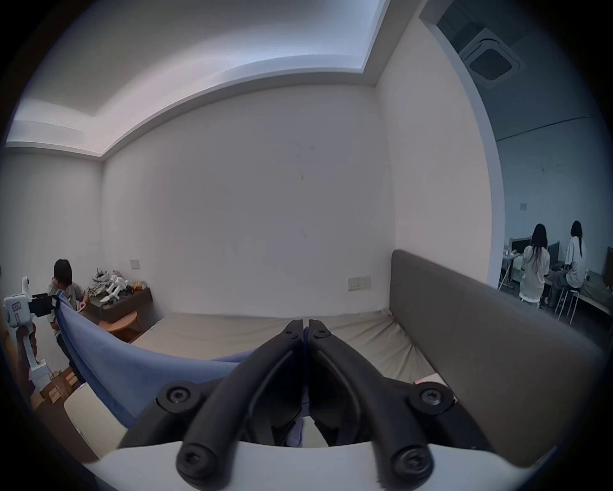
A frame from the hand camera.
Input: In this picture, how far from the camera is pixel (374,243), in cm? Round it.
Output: 126 cm
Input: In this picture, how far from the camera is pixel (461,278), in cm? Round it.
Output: 55 cm
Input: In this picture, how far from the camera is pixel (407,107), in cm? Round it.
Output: 77 cm
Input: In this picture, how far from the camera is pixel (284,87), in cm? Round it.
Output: 109 cm
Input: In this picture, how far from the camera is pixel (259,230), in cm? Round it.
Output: 127 cm
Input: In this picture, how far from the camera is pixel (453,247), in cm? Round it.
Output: 65 cm
